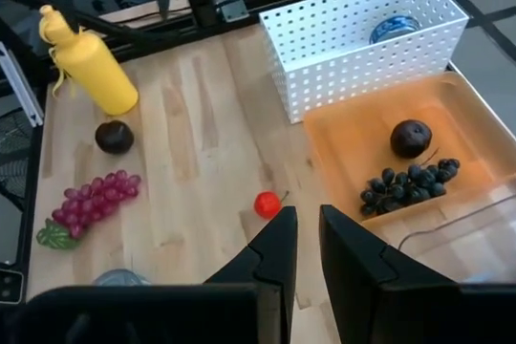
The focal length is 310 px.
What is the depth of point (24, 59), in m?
0.58
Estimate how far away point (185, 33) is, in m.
0.65
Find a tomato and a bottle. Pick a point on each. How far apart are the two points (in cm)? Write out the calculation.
Tomato: at (268, 204), depth ~ 42.9 cm
Bottle: at (82, 57), depth ~ 47.0 cm
Difference in the image plane ~ 35.9 cm
Depth difference = 47.0 - 42.9 = 4.1 cm
Total distance = sqrt(difference in the image plane**2 + depth difference**2) = sqrt(35.9**2 + 4.1**2) = 36.1 cm
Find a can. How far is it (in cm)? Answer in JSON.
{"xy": [398, 25], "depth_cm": 50.2}
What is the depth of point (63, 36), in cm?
44.4
